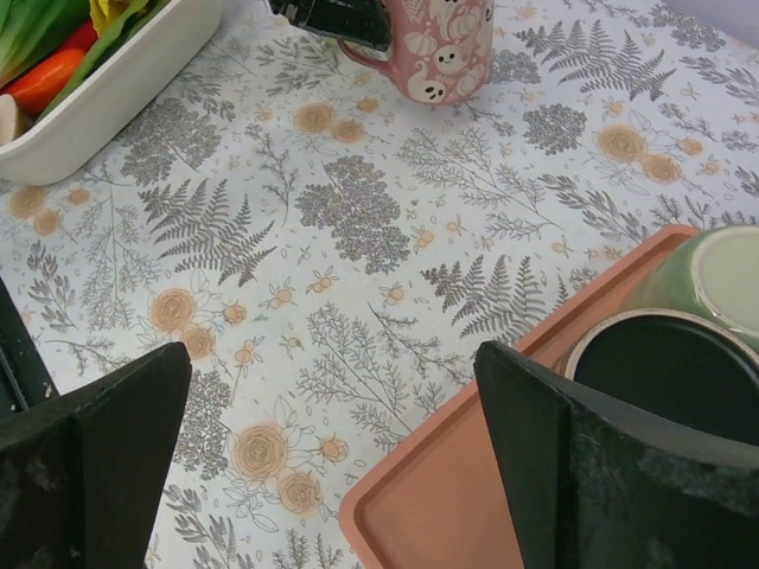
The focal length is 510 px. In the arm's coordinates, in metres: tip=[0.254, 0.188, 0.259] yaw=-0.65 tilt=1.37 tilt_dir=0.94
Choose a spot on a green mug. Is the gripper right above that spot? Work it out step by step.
Green mug: at (739, 277)
Going straight down, the gripper lands at: (370, 471)
Gap right in the picture ≈ 0.215 m
Gap up in the picture ≈ 0.088 m
Picture right, in the arm's axes = (cos(yaw), sin(yaw)) = (cos(-0.65), sin(-0.65)) = (0.796, -0.605)
Picture up, in the arm's axes = (-sin(yaw), cos(yaw)) = (0.605, 0.796)
Move = gap right × picture right + gap up × picture up = 0.215 × (0.796, -0.605) + 0.088 × (0.605, 0.796) = (0.224, -0.060) m
Target = tip + move = (0.254, 0.188) + (0.224, -0.060) = (0.478, 0.128) m
Distance to move = √(0.224² + (-0.060)²) = 0.232 m
Lined up (within 0.02 m)? 0.232 ≥ 0.02, so no
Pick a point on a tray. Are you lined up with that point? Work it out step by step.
Tray: at (425, 516)
Going straight down, the gripper lands at: (370, 471)
Gap right in the picture ≈ 0.034 m
Gap up in the picture ≈ -0.025 m
Picture right, in the arm's axes = (cos(yaw), sin(yaw)) = (cos(-0.65), sin(-0.65)) = (0.796, -0.605)
Picture up, in the arm's axes = (-sin(yaw), cos(yaw)) = (0.605, 0.796)
Move = gap right × picture right + gap up × picture up = 0.034 × (0.796, -0.605) + (-0.025) × (0.605, 0.796) = (0.012, -0.040) m
Target = tip + move = (0.254, 0.188) + (0.012, -0.040) = (0.266, 0.148) m
Distance to move = √(0.012² + (-0.040)²) = 0.042 m
Lined up (within 0.02 m)? 0.042 ≥ 0.02, so no
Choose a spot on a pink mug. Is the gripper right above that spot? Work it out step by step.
Pink mug: at (435, 65)
Going straight down, the gripper lands at: (370, 471)
Gap right in the picture ≈ 0.066 m
Gap up in the picture ≈ 0.304 m
Picture right, in the arm's axes = (cos(yaw), sin(yaw)) = (cos(-0.65), sin(-0.65)) = (0.796, -0.605)
Picture up, in the arm's axes = (-sin(yaw), cos(yaw)) = (0.605, 0.796)
Move = gap right × picture right + gap up × picture up = 0.066 × (0.796, -0.605) + 0.304 × (0.605, 0.796) = (0.236, 0.202) m
Target = tip + move = (0.254, 0.188) + (0.236, 0.202) = (0.490, 0.390) m
Distance to move = √(0.236² + 0.202²) = 0.311 m
Lined up (within 0.02 m)? 0.311 ≥ 0.02, so no
